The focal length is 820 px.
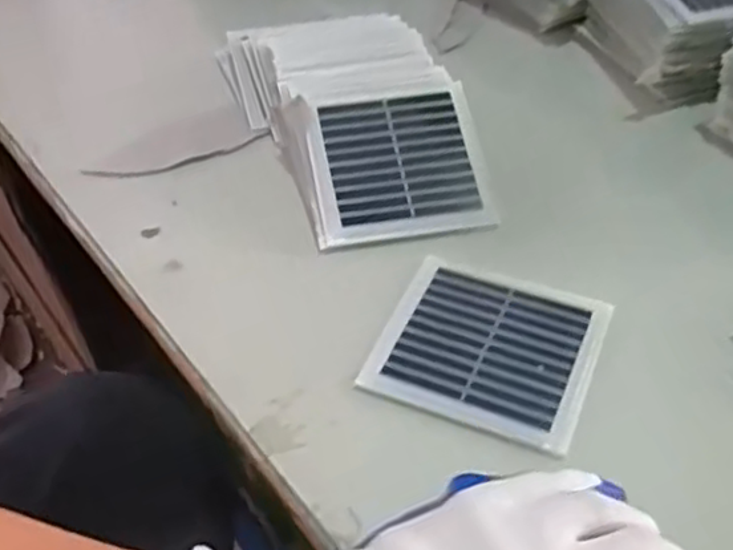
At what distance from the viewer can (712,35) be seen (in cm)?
49.8

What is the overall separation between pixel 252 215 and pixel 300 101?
7.1 centimetres

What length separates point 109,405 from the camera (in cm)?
37.5

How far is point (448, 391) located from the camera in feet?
1.193

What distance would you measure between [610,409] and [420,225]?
0.141 m

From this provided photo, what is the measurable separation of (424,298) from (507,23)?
303 millimetres

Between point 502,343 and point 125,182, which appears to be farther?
point 125,182

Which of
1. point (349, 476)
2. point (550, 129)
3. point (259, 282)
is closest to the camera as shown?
point (349, 476)

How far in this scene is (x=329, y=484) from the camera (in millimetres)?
333

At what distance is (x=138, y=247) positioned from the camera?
0.436 meters

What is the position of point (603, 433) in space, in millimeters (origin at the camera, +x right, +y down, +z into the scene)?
(101, 68, 355)

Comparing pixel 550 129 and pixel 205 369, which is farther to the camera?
pixel 550 129

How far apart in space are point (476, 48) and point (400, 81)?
0.444ft

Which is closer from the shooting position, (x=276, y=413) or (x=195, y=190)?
(x=276, y=413)

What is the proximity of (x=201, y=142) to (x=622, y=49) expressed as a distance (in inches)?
11.35

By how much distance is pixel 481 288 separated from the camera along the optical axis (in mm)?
411

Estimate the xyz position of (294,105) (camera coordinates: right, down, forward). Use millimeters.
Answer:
(-42, -96, 471)

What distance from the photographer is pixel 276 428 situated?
352 mm

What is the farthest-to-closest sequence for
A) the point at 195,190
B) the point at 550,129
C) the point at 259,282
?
the point at 550,129 → the point at 195,190 → the point at 259,282

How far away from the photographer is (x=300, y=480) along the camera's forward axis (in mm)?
335

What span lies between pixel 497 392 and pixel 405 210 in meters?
0.126

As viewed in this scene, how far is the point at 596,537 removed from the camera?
253mm

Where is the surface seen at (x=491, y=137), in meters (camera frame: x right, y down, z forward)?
(0.083, -0.091, 0.556)
